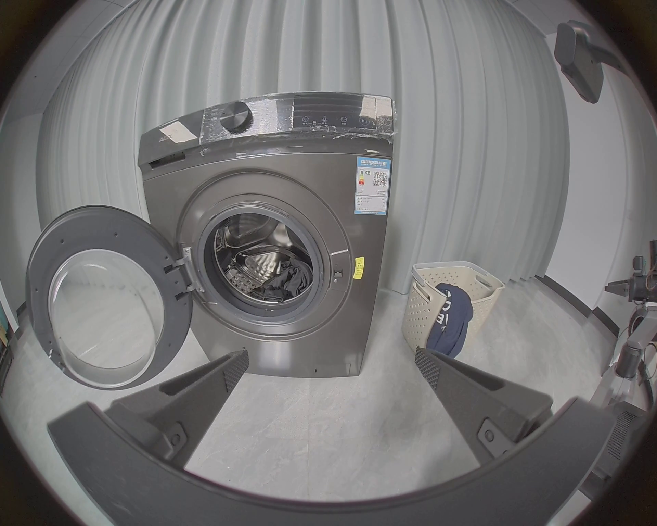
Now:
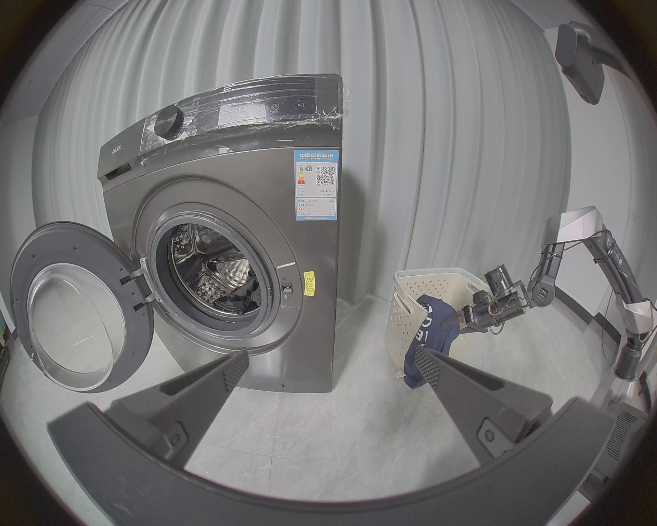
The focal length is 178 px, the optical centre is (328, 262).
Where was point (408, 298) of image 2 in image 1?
[427, 285]
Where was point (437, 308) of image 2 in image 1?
[454, 293]
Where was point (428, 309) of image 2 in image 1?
[447, 294]
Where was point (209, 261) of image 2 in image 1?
[238, 255]
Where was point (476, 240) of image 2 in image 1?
[480, 237]
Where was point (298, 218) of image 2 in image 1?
[356, 212]
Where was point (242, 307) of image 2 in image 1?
[281, 295]
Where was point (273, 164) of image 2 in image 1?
[339, 166]
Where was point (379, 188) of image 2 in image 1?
[395, 189]
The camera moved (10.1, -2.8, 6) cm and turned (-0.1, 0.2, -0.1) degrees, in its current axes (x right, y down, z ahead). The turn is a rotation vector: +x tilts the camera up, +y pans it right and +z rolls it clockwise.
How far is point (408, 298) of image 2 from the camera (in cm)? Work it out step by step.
Match in image 1: (427, 285)
Lens distortion: too large to triangulate
Depth by eye ≈ 52.3 cm
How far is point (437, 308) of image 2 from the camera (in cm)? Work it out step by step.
Match in image 1: (454, 293)
Lens distortion: too large to triangulate
Depth by eye ≈ 42.3 cm
